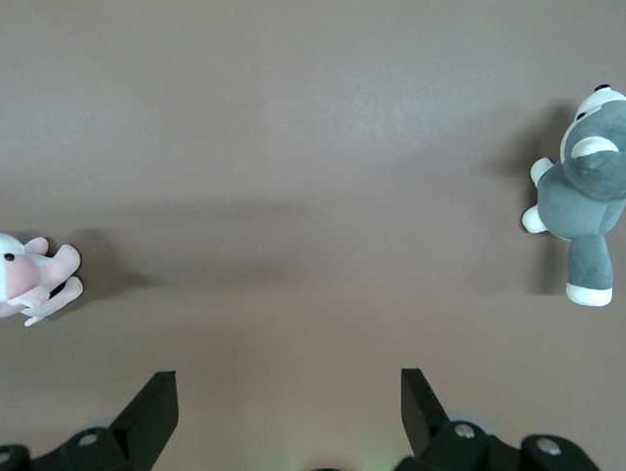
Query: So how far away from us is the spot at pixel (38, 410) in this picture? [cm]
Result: 68.9 cm
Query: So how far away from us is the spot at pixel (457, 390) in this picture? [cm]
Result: 64.8 cm
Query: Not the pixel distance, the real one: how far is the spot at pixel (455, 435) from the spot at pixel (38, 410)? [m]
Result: 0.838 m
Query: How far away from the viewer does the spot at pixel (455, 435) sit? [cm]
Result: 10.2 cm
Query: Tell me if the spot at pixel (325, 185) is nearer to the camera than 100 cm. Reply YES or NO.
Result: YES
